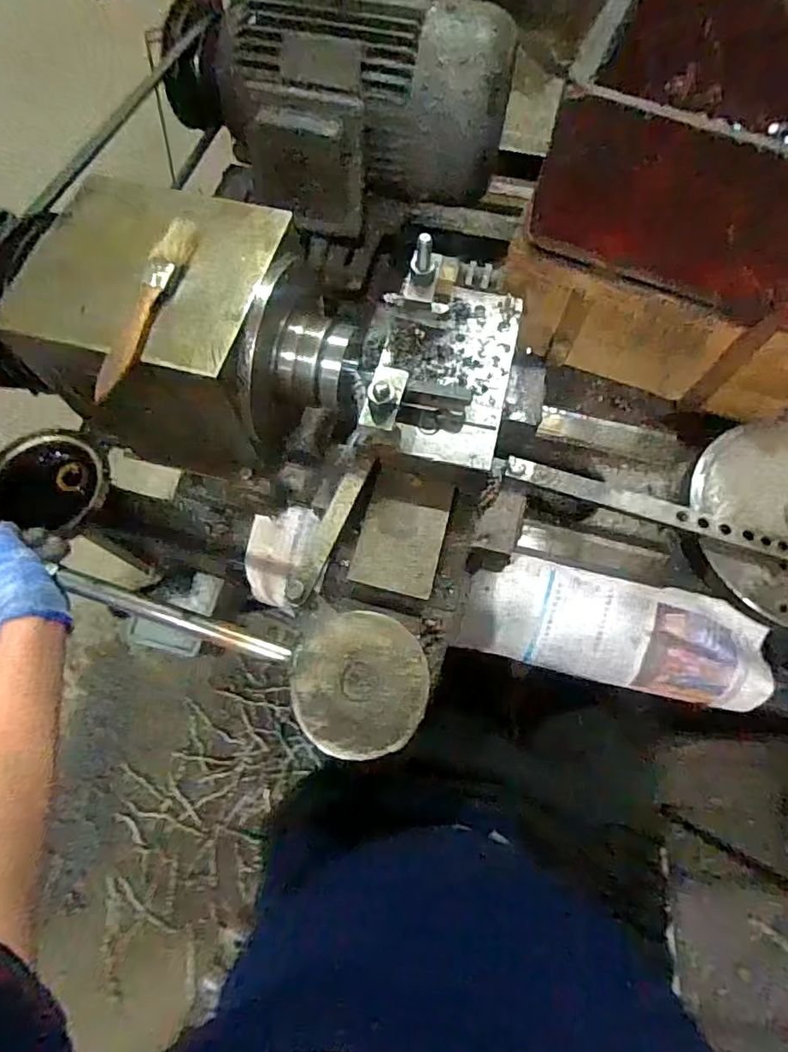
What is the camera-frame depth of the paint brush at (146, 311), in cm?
38.6
